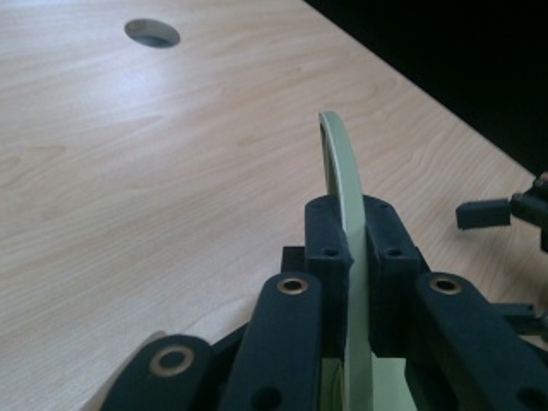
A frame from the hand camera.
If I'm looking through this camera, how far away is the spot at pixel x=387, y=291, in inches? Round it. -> Looks like 3 inches.
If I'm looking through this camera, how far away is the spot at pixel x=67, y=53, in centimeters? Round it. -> 31 centimeters from the camera.
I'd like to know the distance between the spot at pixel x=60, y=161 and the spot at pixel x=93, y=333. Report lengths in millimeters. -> Around 116 millimeters, point to point.
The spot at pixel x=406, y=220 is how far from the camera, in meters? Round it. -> It's about 0.30 meters away.
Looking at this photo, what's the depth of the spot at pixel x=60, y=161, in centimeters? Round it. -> Depth: 25 centimeters.
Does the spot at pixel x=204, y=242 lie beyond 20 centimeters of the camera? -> Yep.
